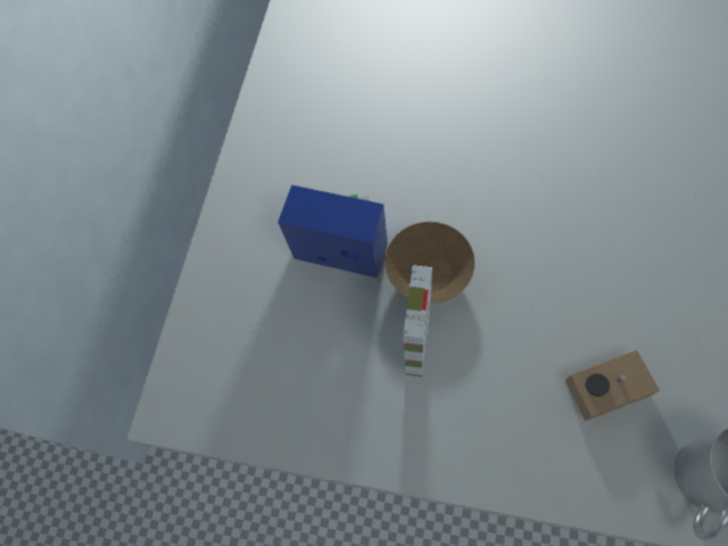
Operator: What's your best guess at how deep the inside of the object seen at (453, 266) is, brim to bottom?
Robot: roughly 4 cm
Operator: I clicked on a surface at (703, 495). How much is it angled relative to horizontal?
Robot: roughly 89°
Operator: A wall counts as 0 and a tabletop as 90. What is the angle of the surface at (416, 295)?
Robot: roughly 90°
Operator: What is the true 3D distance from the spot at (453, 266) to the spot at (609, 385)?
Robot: roughly 25 cm
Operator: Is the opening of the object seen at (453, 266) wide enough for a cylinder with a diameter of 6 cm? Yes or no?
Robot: yes
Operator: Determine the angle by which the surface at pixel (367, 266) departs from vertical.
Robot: roughly 0°
